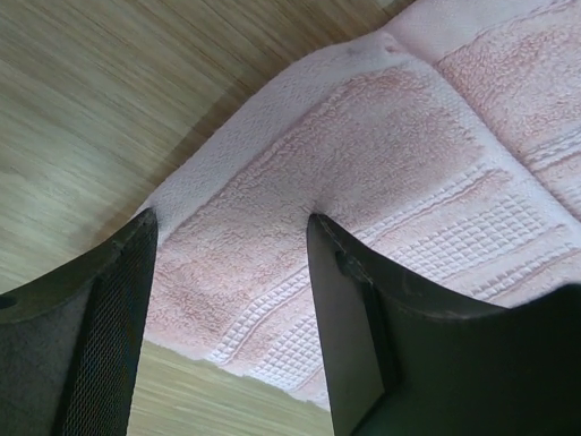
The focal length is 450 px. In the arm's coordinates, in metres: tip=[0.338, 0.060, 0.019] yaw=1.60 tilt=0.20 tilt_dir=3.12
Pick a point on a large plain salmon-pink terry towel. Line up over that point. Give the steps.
Large plain salmon-pink terry towel: at (444, 133)
Spot straight below the gripper: (235, 217)
Error right in the image: about 0.062 m
Error up in the image: about 0.034 m
Image right, in the arm's axes = (cos(yaw), sin(yaw)) = (cos(1.60), sin(1.60)) = (-0.029, 1.000)
Image up, in the arm's axes = (-sin(yaw), cos(yaw)) = (-1.000, -0.029)
Move = error right * image right + error up * image up = 0.062 * (-0.029, 1.000) + 0.034 * (-1.000, -0.029) = (-0.036, 0.061) m
Goal = tip + move = (0.338, 0.060) + (-0.036, 0.061) = (0.302, 0.121) m
Length of the move = sqrt((-0.036)^2 + 0.061^2) = 0.071 m
Lined up to begin with (within 0.02 m)? 0.071 >= 0.02, so no
